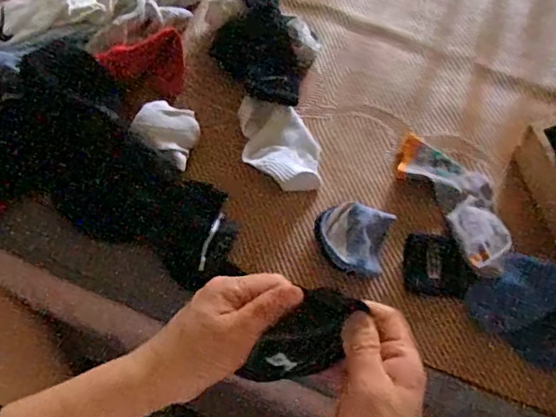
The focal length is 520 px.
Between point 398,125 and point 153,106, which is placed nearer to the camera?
point 153,106

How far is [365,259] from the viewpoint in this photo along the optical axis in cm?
58.0

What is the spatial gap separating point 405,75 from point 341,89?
0.10 metres

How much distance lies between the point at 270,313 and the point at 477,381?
0.36m

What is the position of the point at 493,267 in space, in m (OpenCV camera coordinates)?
(0.240, 0.066, 0.579)

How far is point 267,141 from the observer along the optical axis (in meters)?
0.64

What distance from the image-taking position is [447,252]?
59.5cm

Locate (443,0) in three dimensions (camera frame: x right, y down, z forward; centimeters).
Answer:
(25.7, -32.2, 80.3)

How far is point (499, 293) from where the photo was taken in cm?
58.1

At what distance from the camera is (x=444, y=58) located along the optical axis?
0.75 metres

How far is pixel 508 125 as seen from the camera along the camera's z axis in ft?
2.30

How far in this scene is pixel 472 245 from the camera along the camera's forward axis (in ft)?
1.91

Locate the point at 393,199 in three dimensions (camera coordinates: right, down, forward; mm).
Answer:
(142, -11, 638)

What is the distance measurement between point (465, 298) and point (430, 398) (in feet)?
0.41

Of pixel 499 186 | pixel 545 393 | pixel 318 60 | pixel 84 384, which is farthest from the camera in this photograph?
pixel 318 60

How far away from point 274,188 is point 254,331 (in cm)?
32.1

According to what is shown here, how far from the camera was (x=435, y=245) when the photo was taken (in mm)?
597

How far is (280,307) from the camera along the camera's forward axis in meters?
0.34

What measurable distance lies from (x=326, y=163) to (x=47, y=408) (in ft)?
1.43

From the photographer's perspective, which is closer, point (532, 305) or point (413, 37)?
point (532, 305)

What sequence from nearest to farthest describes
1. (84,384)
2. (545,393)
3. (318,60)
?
(84,384) → (545,393) → (318,60)

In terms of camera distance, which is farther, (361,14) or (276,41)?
(361,14)

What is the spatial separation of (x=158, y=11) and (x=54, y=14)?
0.480 ft
